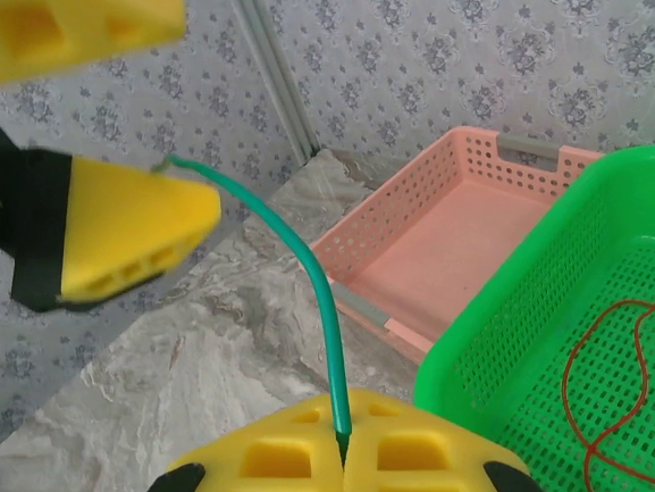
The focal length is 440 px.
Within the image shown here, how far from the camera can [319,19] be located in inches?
26.10

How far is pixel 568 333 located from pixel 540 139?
273mm

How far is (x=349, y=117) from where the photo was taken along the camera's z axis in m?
0.768

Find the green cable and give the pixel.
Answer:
[315,281]

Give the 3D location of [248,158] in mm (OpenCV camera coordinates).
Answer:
(-142, -157, 801)

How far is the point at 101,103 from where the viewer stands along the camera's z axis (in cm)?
60.4

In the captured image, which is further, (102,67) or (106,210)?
(102,67)

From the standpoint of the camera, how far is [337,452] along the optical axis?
6.7 centimetres

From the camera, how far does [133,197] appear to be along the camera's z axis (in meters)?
0.170

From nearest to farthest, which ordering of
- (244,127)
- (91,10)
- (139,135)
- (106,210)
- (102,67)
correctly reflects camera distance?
(91,10)
(106,210)
(102,67)
(139,135)
(244,127)

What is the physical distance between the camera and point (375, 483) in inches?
2.32

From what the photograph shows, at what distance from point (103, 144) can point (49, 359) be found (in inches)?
12.40

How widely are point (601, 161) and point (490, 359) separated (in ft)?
0.754

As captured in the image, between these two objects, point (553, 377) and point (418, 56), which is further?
point (418, 56)

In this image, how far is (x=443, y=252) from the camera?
53.8 centimetres

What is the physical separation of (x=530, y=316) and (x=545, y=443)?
10.5 cm

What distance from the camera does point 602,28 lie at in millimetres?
438

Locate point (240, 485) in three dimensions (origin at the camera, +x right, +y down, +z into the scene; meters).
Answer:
(-0.012, 0.032, 0.060)
